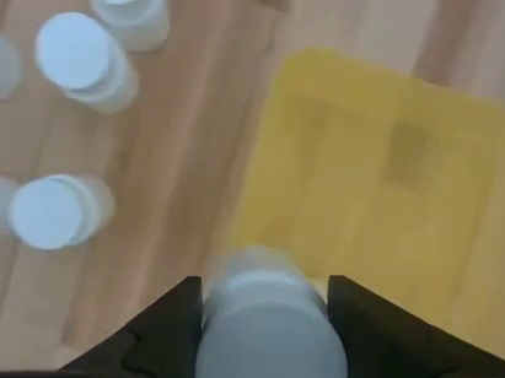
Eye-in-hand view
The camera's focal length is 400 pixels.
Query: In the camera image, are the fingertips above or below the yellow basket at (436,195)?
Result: Below
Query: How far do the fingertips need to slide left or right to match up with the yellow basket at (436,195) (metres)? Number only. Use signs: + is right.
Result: 0.137
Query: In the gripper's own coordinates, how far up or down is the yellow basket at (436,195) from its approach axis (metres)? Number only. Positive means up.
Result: -0.025
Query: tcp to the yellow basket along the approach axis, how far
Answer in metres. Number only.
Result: 0.175
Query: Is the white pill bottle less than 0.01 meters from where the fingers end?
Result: No
